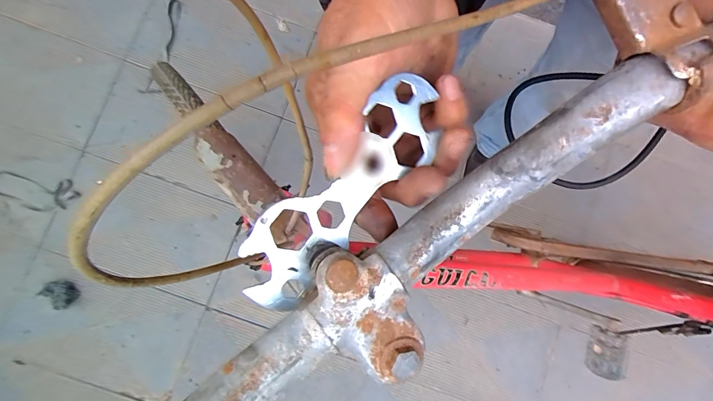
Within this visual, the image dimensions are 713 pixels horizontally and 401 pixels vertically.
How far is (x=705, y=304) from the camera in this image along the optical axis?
1.705 ft

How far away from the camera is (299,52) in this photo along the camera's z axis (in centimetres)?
165.1

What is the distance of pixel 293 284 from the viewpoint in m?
0.16

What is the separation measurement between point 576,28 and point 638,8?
562 millimetres

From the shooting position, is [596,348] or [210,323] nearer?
[596,348]

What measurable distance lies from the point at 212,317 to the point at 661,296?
4.002 ft

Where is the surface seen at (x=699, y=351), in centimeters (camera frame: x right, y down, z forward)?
(123.2, 54.2, 128.5)

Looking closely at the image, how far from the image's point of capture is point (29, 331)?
1258 mm

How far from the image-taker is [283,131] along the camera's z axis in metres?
1.53

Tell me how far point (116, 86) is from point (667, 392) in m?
3.16

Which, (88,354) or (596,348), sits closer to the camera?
(596,348)

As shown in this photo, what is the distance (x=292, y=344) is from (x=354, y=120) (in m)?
0.09

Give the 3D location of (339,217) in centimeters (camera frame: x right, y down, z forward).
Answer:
(-0.8, 0.8, 17.0)

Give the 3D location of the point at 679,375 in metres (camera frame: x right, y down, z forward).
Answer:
(1.136, 0.615, 1.260)

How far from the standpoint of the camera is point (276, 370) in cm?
13.6

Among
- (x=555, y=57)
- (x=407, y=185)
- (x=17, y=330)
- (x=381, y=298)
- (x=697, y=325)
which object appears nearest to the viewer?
(x=381, y=298)

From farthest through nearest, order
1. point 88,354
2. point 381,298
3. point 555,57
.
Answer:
point 88,354 > point 555,57 > point 381,298

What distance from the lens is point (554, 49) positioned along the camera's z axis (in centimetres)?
68.8

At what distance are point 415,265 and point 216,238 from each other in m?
1.42

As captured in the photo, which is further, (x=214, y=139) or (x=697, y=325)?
(x=697, y=325)

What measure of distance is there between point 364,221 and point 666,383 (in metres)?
1.64

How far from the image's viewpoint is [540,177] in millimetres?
147

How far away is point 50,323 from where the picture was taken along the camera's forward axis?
1.31 meters
